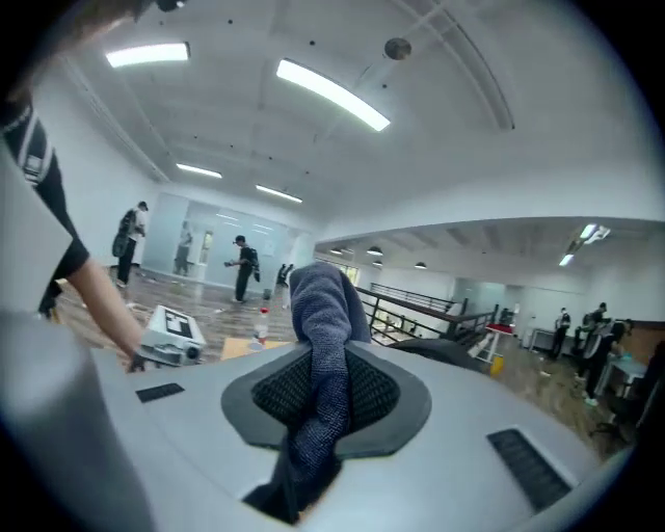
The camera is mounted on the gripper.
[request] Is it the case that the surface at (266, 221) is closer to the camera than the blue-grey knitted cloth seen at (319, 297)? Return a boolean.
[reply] False
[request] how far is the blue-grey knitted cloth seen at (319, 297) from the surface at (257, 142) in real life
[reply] Roughly 435.9cm
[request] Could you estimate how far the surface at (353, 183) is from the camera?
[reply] Roughly 397.1cm
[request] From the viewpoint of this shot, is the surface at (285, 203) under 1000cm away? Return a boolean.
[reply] True
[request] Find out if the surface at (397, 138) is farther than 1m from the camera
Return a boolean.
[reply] True
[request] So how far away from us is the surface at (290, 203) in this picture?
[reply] Roughly 497.4cm
